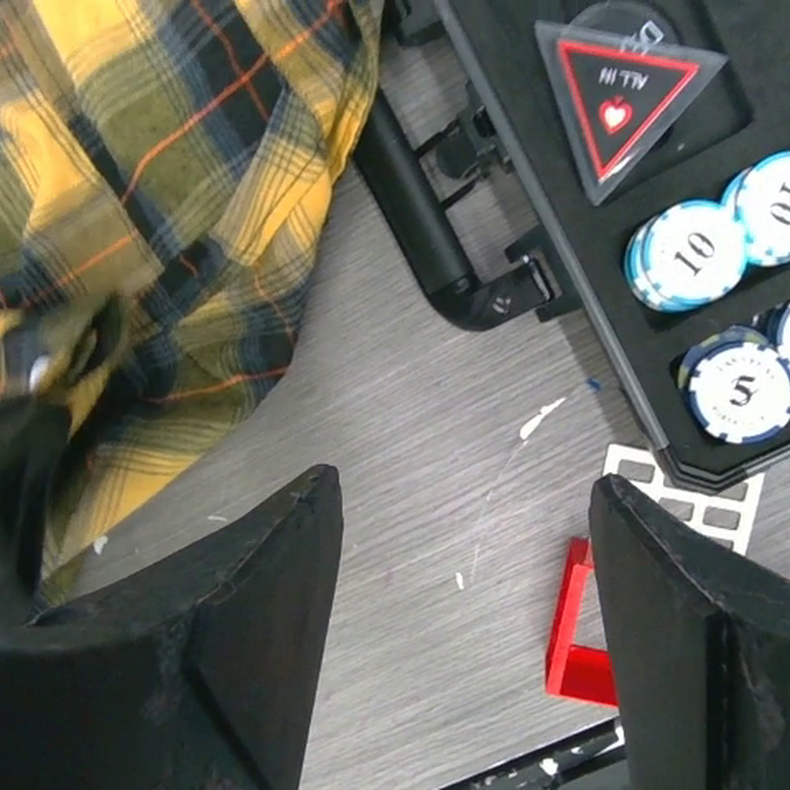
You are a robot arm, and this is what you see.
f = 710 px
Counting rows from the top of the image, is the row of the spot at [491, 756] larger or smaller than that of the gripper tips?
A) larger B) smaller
A
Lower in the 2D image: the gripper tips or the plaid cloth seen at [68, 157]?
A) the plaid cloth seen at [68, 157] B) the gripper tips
B
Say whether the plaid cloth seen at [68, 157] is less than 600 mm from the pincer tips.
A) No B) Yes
B
